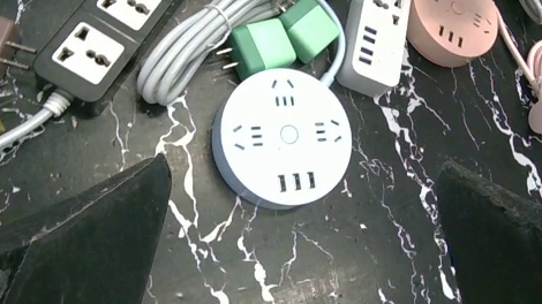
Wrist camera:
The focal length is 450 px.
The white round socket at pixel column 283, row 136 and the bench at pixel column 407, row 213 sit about 5.6 inches from each other.
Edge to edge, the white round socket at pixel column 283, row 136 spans 4.4 inches.
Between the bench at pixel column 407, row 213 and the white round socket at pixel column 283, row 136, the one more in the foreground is the white round socket.
